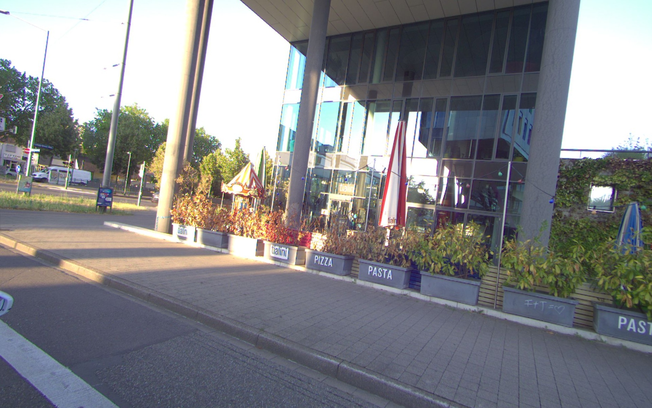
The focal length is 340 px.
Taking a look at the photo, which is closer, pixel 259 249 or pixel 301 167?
pixel 259 249

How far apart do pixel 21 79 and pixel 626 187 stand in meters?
74.9

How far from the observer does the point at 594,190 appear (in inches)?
631

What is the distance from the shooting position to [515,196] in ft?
44.8

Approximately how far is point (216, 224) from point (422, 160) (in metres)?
9.84

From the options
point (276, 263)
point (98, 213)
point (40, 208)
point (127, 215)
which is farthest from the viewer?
point (127, 215)

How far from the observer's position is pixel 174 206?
458 inches

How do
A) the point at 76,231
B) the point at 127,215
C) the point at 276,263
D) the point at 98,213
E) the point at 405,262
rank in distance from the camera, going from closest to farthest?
the point at 405,262 < the point at 276,263 < the point at 76,231 < the point at 98,213 < the point at 127,215

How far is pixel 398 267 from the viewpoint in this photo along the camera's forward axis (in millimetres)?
6501

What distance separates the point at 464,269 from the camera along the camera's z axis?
631 cm

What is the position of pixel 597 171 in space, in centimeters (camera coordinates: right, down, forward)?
(1298, -193, 1613)

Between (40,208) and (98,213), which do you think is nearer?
(40,208)

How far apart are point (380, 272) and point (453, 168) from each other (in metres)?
9.46

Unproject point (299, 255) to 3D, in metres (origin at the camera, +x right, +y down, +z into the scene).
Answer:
(-0.65, 0.94, 7.77)

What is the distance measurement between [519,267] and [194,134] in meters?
12.7

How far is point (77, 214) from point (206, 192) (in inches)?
311

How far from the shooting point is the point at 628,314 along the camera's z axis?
479 centimetres

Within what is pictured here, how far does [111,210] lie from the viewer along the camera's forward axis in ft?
55.7

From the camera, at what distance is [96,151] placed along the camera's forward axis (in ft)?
181

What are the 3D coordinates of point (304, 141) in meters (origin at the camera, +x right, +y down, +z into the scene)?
(-0.82, -2.46, 11.89)

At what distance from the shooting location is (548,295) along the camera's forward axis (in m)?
5.29

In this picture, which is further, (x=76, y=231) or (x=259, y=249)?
(x=76, y=231)

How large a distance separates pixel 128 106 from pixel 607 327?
8264cm
